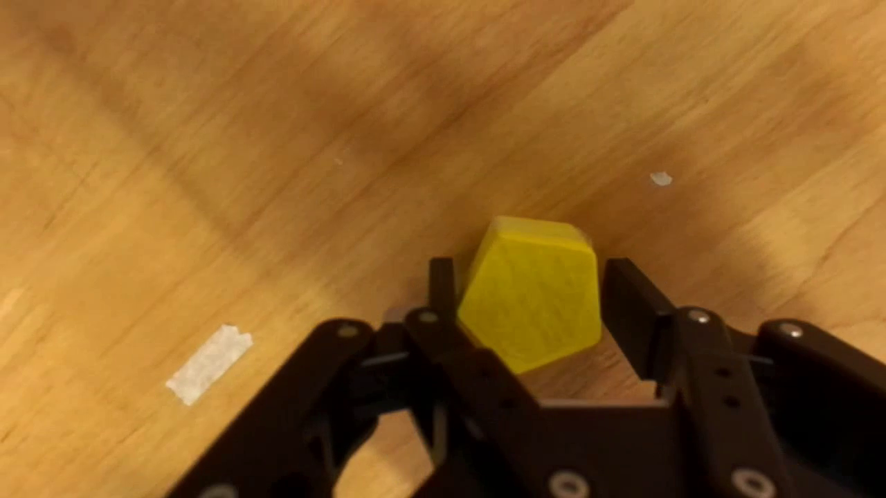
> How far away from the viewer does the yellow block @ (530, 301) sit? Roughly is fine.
0.15m
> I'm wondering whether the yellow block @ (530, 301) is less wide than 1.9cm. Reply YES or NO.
NO
